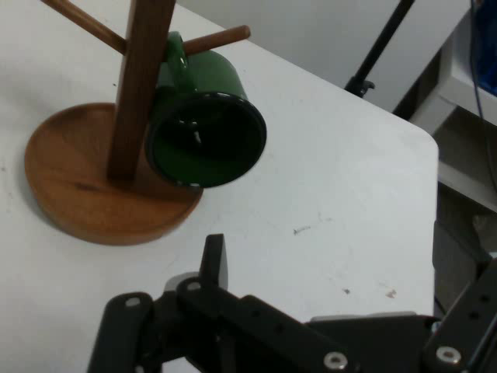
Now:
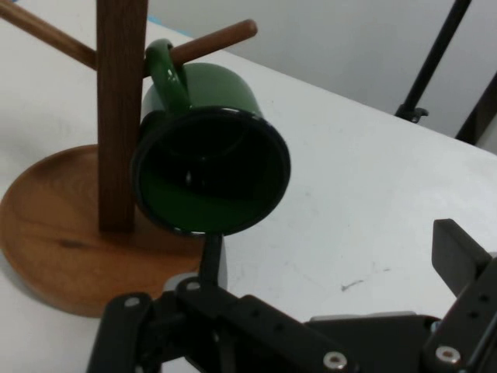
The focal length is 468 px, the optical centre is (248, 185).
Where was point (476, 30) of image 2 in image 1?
[424, 13]
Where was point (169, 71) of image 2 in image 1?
[182, 60]
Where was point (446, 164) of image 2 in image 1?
[384, 136]
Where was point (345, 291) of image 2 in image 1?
[296, 235]
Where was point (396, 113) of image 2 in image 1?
[347, 86]
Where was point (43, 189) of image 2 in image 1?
[57, 139]
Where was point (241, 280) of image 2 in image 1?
[216, 223]
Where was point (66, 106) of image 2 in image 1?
[65, 64]
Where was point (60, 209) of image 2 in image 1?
[73, 157]
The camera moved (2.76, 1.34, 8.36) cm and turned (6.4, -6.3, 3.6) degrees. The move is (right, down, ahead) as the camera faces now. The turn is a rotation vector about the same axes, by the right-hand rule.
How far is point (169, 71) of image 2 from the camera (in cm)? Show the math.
Same point in image 1: (182, 60)
Lens distortion: small
Corrected for the turn = (182, 60) rotated by (-6.4, 6.3, -3.6) degrees = (229, 118)
Disparity in x = 229 - 169 = 60 px
Pixels from centre = 229 - 248 = -19 px
Depth = (focal length · move right - pixels from centre · move ahead) / disparity = (468 · 2.76 - (-19) · 8.36) / 60 = (1291.68 - (-158.84)) / 60 = 1450.52 / 60 = 24.2 cm
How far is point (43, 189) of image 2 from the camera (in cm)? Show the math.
Same point in image 1: (57, 139)
Lens distortion: small
Corrected for the turn = (57, 139) rotated by (-6.4, 6.3, -3.6) degrees = (114, 202)
Disparity in x = 114 - 43 = 71 px
Pixels from centre = 114 - 248 = -134 px
Depth = (focal length · move right - pixels from centre · move ahead) / disparity = (468 · 2.76 - (-134) · 8.36) / 71 = (1291.68 - (-1120.24)) / 71 = 2411.92 / 71 = 34.0 cm
